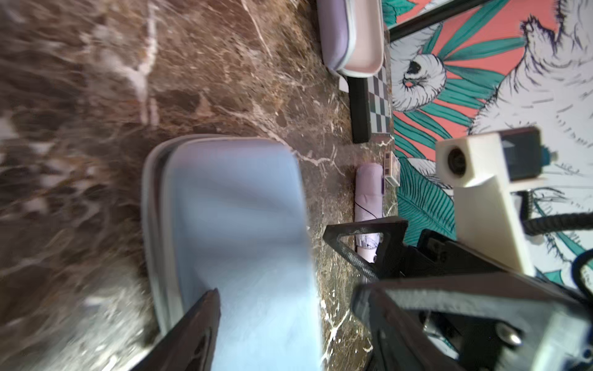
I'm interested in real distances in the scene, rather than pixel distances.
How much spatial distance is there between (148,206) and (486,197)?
212mm

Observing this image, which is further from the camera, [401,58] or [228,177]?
[401,58]

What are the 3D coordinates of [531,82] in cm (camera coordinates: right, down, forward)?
(58.0, -22.1, 50.2)

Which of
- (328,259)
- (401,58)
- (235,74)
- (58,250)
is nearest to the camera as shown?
(58,250)

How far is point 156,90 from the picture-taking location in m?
0.127

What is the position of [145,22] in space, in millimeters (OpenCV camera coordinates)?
(-87, -88, 123)

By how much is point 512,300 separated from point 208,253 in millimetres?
134

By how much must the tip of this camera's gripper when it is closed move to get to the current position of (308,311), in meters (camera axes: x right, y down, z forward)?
(0.010, 0.022, 0.028)

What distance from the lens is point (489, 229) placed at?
14.2 centimetres

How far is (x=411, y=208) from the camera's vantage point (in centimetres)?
66.1

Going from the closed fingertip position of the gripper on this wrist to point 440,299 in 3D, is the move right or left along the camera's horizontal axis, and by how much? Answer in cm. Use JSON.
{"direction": "right", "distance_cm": 7.0}

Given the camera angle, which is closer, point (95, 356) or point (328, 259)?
point (95, 356)

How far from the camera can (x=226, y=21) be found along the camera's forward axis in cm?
16.9

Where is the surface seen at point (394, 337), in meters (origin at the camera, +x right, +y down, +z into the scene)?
(0.036, 0.052, 0.073)

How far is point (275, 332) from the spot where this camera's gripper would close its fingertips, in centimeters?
3.0

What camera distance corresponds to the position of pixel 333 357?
0.934 feet

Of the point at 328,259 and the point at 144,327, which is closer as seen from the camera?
the point at 144,327

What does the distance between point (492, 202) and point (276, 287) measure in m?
0.148

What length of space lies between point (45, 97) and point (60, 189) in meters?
0.038

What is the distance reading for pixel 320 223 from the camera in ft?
0.885

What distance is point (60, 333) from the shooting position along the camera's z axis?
0.304 feet

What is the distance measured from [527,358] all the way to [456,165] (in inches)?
4.16

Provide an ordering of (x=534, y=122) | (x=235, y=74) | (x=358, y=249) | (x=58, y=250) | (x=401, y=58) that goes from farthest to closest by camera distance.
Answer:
(x=401, y=58), (x=534, y=122), (x=358, y=249), (x=235, y=74), (x=58, y=250)

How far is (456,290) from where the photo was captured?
9.6 centimetres

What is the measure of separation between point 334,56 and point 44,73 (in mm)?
249

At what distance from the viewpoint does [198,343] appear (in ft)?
0.246

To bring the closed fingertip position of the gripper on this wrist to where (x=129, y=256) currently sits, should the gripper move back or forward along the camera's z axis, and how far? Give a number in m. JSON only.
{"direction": "forward", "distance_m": 0.018}
